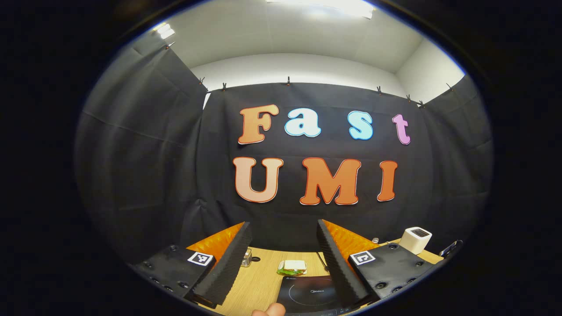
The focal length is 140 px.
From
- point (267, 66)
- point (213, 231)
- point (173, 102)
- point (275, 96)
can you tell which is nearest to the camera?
point (173, 102)

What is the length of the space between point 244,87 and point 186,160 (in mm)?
830

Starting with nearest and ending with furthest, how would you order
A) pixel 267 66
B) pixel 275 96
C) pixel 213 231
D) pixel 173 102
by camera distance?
pixel 173 102
pixel 213 231
pixel 275 96
pixel 267 66

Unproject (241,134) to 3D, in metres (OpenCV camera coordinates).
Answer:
(-0.275, -0.204, 0.939)

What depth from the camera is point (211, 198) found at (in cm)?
85.4

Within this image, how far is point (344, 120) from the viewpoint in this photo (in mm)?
830

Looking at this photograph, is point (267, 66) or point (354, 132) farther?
point (267, 66)

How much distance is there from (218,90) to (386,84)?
168.6 centimetres

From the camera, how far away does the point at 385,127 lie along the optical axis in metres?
0.768

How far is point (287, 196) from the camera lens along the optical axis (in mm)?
800

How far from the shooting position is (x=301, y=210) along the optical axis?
77.0cm

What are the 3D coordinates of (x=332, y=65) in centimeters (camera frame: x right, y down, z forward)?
(53.6, -110.9, 105.9)

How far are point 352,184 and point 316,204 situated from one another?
252 millimetres

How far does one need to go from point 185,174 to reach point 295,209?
0.724 metres

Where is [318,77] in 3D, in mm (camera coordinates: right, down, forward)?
(337, -822, 1003)

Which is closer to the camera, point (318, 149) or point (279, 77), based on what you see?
point (318, 149)

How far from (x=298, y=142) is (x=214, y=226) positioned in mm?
873

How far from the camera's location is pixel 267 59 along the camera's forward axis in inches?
45.92

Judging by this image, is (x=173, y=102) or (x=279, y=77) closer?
(x=173, y=102)

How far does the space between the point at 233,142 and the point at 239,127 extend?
0.414 feet

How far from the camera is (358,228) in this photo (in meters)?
0.679

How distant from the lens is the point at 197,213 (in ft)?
2.499

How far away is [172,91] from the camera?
544 millimetres
